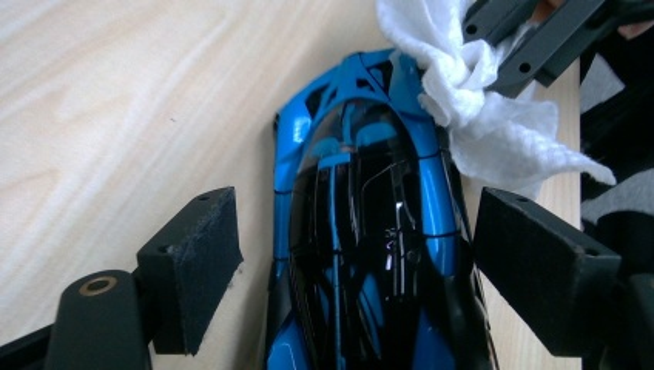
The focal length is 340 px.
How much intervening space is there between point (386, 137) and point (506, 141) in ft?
0.11

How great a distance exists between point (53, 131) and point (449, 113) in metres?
0.15

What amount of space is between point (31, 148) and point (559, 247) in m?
0.17

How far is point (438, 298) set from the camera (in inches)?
3.14

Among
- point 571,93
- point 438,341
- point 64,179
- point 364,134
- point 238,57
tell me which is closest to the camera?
point 438,341

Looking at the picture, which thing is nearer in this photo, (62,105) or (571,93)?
(62,105)

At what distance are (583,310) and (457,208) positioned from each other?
3.5cm

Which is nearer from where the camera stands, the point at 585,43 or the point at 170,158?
the point at 585,43

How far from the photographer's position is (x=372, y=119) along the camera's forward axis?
0.336ft

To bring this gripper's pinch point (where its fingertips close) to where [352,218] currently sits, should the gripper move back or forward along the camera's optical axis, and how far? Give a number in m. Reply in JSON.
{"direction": "back", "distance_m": 0.023}

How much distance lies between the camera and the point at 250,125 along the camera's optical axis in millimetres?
157

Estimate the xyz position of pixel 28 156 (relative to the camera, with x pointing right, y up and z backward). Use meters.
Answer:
(-0.113, 0.011, -0.125)

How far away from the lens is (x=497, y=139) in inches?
3.45

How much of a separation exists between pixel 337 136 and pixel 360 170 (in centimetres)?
1.6

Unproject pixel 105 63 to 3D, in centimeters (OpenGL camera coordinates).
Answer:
(-10.0, 5.5, -14.9)

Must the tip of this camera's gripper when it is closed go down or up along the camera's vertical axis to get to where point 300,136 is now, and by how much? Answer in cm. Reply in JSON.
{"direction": "up", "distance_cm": 2.7}

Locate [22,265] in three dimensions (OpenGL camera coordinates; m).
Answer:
(-0.102, -0.027, -0.111)

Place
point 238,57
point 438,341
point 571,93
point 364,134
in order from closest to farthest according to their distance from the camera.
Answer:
point 438,341, point 364,134, point 238,57, point 571,93

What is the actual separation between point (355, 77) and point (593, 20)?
0.07 meters

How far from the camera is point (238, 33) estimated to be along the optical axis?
178 mm

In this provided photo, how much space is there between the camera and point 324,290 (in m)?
0.09

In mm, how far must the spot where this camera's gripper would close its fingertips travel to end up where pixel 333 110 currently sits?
34

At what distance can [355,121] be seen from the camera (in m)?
0.10

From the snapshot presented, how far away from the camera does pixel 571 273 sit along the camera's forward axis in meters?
0.06

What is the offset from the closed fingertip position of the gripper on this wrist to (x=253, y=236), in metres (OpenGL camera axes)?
(-0.039, -0.013, -0.023)

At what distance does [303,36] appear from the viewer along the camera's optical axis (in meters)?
0.19

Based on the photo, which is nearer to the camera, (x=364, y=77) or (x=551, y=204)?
(x=364, y=77)
